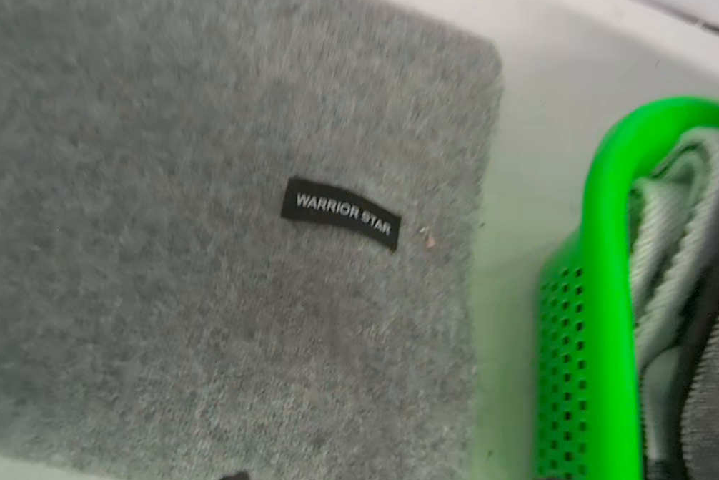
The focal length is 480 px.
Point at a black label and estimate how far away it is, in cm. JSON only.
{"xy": [316, 203], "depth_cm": 20.1}
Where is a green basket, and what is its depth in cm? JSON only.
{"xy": [587, 450], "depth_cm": 17.0}
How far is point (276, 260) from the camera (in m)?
0.194
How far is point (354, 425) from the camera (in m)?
0.202
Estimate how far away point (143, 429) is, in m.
0.185
